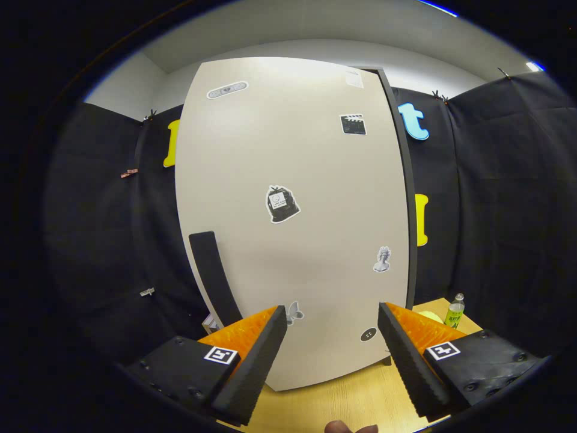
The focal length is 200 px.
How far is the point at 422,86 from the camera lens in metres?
0.827

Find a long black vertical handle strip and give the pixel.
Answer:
(213, 276)

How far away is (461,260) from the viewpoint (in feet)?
2.737

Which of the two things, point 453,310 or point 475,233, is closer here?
point 453,310

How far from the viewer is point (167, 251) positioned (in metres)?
0.793

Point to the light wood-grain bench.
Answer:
[350,400]

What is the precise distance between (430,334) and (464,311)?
4.449ft

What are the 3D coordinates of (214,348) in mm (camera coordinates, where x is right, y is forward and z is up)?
(-45, 77, -78)

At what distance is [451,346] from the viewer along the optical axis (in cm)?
4.8

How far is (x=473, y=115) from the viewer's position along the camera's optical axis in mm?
592

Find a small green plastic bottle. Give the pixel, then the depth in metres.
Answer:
(454,311), 0.430 metres

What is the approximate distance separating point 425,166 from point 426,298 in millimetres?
954

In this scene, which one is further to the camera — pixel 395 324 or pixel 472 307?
pixel 472 307

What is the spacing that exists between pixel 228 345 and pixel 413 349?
104 millimetres

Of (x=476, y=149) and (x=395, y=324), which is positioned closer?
(x=395, y=324)

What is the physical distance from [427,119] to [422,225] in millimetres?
757

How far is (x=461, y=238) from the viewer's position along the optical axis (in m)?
0.845

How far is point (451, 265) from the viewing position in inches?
34.81

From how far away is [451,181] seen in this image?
0.848 metres

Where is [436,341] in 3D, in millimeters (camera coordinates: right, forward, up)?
(76, 63, -80)
